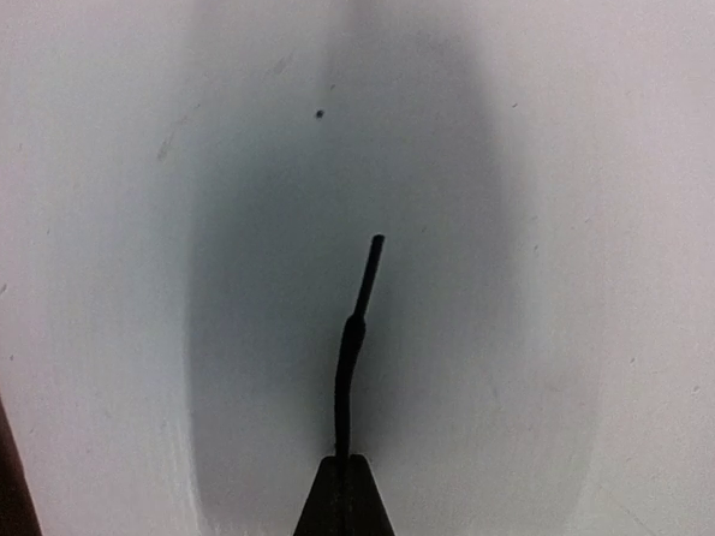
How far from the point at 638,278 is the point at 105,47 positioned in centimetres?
17.0

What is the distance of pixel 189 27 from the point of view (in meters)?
0.100

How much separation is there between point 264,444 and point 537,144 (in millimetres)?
101

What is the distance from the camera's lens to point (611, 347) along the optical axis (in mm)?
90

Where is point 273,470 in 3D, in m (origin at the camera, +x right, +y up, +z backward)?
(-0.022, -0.053, -0.098)

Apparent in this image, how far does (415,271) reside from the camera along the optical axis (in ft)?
0.309

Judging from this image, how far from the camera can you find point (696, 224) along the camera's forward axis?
0.285 ft

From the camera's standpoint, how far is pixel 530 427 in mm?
92

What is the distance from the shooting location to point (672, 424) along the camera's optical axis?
8.8cm

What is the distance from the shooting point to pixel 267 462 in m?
0.098

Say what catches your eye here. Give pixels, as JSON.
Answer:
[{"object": "lace", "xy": [352, 345]}]

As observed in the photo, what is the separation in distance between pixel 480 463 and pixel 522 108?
88mm

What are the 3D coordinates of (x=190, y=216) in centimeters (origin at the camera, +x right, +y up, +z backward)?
(-4.3, 1.3, -9.9)

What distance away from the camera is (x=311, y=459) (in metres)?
0.097

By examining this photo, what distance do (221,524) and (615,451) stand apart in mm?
111
